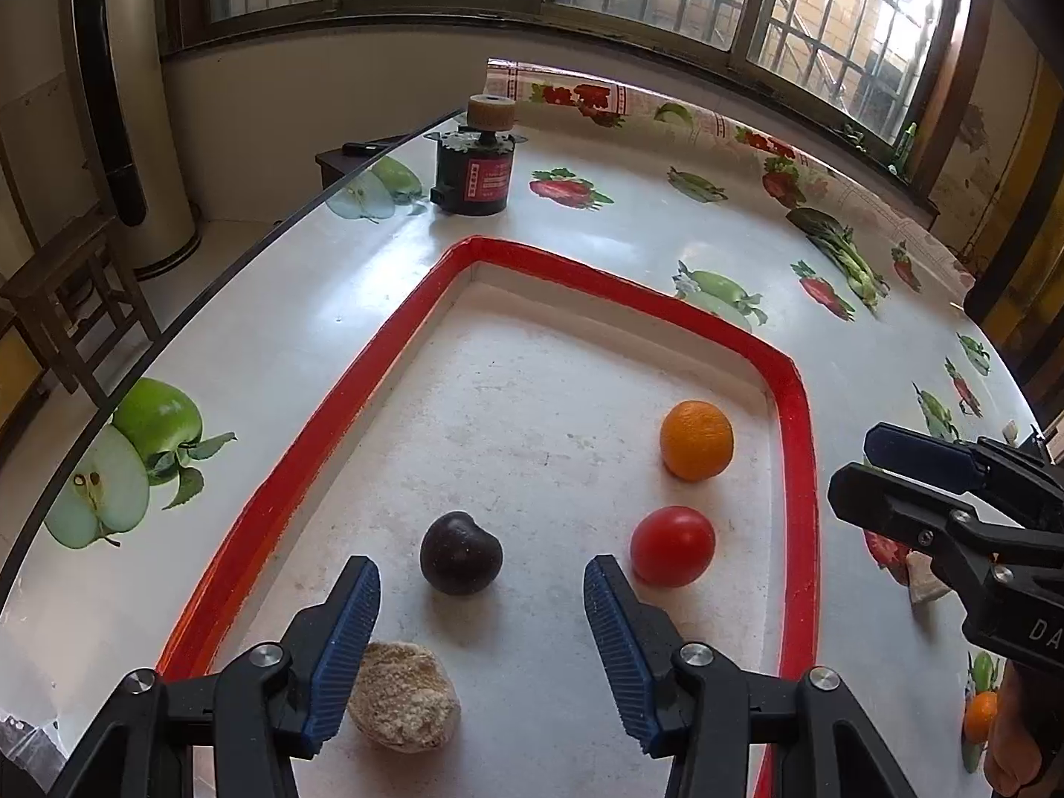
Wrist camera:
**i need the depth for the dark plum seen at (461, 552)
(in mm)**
145 millimetres

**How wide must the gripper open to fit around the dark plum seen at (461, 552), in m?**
0.027 metres

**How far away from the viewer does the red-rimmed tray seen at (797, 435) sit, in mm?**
194 millimetres

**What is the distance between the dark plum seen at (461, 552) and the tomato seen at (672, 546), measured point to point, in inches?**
2.9 inches

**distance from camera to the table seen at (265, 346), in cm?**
21.3 centimetres

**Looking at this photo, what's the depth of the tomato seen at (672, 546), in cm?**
14.6 centimetres

